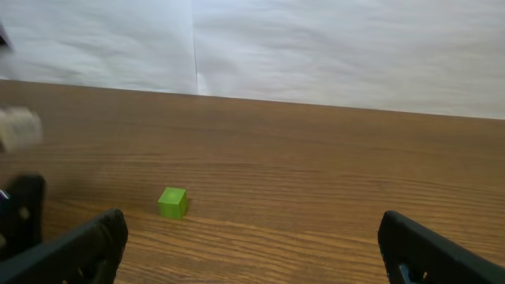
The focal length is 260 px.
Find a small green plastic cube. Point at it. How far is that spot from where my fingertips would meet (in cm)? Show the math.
Where the fingertips would meet: at (252, 224), depth ≈ 9.9 cm
Small green plastic cube: at (172, 202), depth ≈ 30.4 cm
Forward = object depth - fingertip depth = 30.4 - 9.9 = 20.5 cm
Right of the fingertips ≈ -9.3 cm
Down from the fingertips ≈ 3.7 cm
Distance = sqrt(forward^2 + right^2 + down^2) = sqrt(20.5^2 + (-9.3)^2 + 3.7^2) = 22.8 cm
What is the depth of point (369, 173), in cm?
40.0
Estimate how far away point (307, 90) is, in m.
0.61
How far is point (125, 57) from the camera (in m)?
0.64
